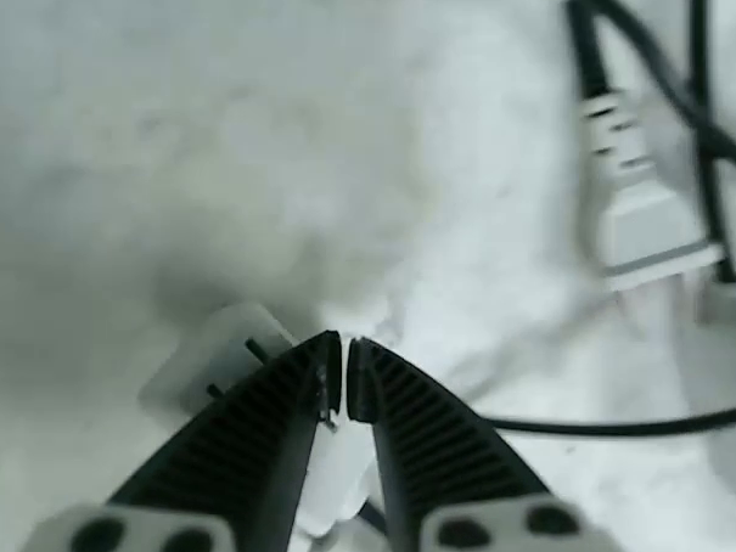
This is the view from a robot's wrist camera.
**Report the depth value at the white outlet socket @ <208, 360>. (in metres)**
about 0.128 metres

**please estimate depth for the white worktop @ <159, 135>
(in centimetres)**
about 12.3 centimetres

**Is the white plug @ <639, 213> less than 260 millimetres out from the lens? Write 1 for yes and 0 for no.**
1

